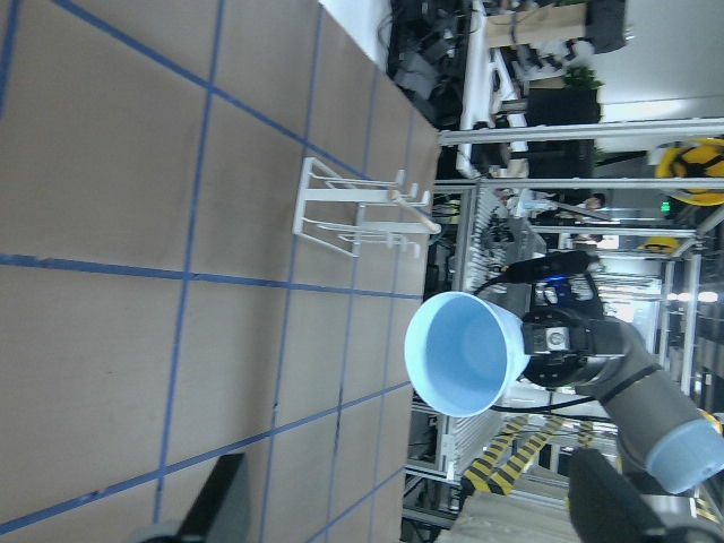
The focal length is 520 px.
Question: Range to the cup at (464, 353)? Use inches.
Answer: 16.6in

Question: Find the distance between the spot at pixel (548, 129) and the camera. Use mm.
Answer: 1406mm

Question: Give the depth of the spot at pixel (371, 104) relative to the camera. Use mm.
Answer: 1102mm

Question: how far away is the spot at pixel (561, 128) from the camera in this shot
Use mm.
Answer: 1394mm

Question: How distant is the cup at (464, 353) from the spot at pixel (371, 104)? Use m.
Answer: 0.802m

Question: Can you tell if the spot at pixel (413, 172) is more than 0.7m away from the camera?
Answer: yes

